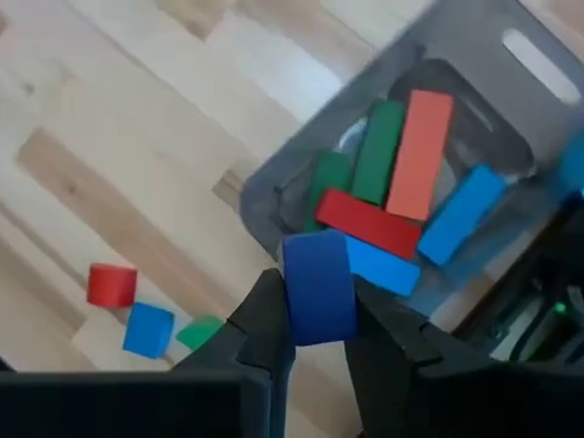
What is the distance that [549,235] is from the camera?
28.5 cm

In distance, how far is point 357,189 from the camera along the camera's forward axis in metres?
0.287

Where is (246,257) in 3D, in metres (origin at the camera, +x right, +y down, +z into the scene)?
(-0.037, 0.031, 0.313)

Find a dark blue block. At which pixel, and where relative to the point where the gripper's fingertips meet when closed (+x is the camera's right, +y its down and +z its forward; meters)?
[318, 286], offset (-0.001, -0.004, -0.020)

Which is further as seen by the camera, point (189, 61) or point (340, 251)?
point (189, 61)

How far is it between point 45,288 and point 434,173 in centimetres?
32.6

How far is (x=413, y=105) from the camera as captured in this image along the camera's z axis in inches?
11.19

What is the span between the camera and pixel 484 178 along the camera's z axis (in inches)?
11.09

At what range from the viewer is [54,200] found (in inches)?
12.69

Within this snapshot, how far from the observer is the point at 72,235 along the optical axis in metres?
0.322

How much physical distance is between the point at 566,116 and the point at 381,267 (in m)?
0.176

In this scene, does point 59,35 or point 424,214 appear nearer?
point 424,214

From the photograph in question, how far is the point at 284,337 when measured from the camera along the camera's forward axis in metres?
0.081

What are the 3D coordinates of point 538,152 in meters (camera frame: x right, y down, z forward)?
(0.181, -0.049, 0.296)

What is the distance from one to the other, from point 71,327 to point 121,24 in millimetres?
255

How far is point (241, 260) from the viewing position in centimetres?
31.4

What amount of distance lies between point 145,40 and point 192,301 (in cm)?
21.5

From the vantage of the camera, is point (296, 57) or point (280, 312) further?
point (296, 57)
